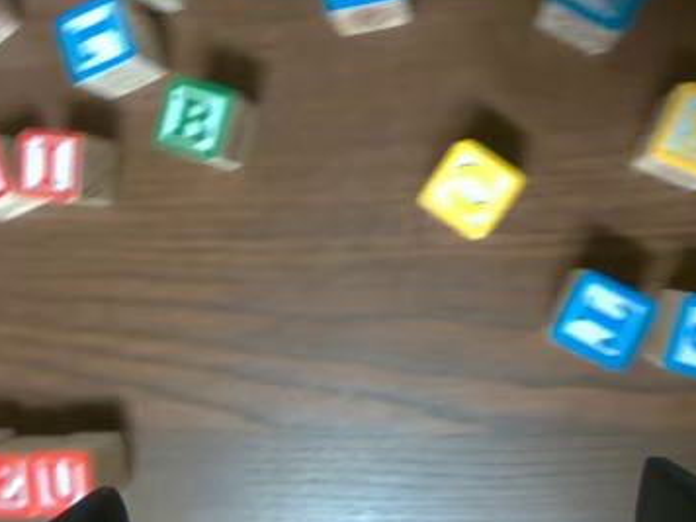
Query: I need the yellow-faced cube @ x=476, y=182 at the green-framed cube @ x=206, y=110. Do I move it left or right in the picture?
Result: left
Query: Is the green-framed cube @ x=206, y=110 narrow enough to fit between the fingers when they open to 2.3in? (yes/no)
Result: Yes.
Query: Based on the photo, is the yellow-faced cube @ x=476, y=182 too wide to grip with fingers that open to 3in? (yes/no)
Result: No.
